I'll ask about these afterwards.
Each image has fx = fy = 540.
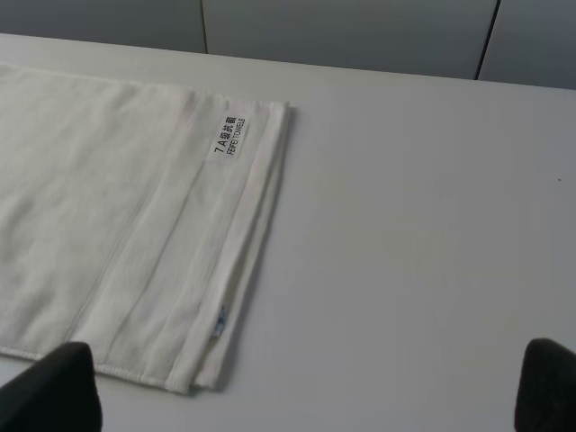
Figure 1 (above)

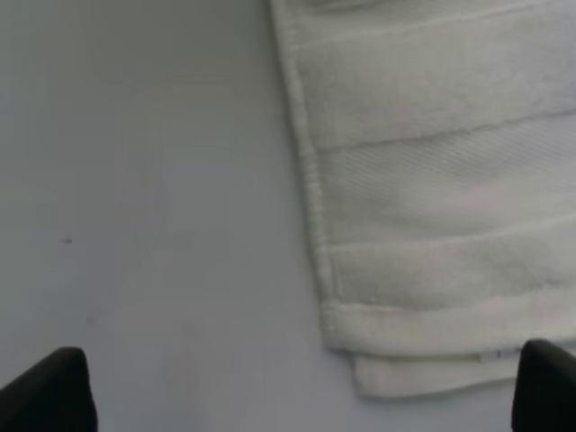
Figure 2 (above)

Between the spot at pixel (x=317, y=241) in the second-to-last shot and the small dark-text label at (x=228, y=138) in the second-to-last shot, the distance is 6 inches.
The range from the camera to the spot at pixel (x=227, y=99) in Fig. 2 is 6 inches.
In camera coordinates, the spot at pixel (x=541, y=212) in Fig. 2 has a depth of 6 inches.
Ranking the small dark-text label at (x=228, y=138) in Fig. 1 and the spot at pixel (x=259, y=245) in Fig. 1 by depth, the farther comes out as the small dark-text label at (x=228, y=138) in Fig. 1.
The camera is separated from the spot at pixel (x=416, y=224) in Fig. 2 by 6 inches.
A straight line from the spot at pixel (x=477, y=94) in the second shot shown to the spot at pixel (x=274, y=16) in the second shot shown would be 2 inches long.
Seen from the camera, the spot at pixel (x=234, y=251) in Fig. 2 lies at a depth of 6 inches.
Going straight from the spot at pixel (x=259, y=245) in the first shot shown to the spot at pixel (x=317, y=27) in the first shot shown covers 17 inches.
